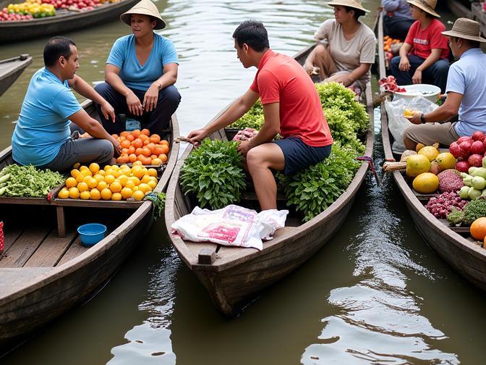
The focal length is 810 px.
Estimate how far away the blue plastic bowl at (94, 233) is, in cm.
568.8
